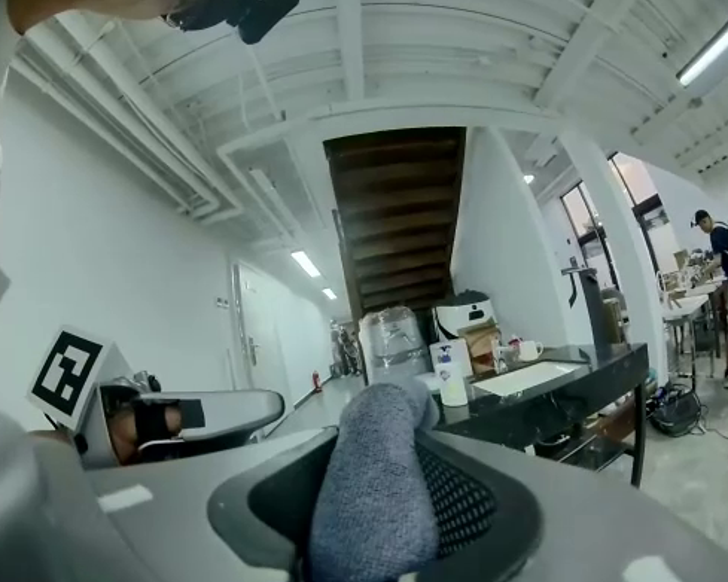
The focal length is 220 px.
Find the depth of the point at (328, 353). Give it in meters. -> 4.78
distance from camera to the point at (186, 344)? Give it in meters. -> 1.49
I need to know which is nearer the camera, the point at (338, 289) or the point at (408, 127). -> point at (408, 127)
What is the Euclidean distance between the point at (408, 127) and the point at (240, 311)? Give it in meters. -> 2.41
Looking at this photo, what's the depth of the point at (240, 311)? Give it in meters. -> 2.35
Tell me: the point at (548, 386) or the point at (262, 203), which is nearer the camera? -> point at (548, 386)
